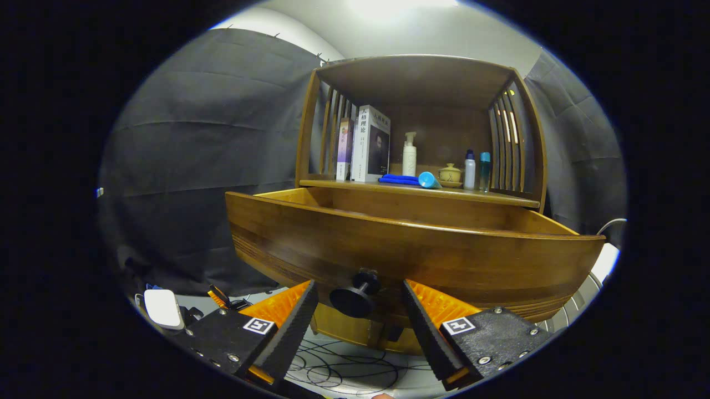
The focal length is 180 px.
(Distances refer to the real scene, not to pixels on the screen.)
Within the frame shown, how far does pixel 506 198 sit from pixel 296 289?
359 millimetres

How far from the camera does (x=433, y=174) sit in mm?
633

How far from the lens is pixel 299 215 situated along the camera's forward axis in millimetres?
167

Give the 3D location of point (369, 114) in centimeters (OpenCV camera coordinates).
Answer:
(2.7, -31.4, 47.5)

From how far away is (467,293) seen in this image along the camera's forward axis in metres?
0.118

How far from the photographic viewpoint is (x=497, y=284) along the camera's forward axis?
0.106 m

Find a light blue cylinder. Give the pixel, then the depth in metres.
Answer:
(428, 179), 0.326 metres

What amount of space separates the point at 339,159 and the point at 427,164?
328mm

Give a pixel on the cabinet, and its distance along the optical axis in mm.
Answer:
(422, 111), 600 mm

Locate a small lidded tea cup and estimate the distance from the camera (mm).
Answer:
(450, 174), 492 mm

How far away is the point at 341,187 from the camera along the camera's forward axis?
1.216 ft

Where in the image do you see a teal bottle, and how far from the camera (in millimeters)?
(485, 171), 473 millimeters

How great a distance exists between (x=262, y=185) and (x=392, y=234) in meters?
0.928

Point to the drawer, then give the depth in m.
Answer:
(389, 252), 0.138 m

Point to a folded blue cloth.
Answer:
(397, 180)

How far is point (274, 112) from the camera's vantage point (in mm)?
855

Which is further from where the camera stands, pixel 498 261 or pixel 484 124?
pixel 484 124

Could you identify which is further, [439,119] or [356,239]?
[439,119]

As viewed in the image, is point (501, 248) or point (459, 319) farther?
point (501, 248)

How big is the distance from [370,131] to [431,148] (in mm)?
266

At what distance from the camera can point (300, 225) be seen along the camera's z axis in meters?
0.170

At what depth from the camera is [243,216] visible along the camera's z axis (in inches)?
8.57

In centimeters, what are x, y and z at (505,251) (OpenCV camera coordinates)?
(10.8, 3.8, 9.9)
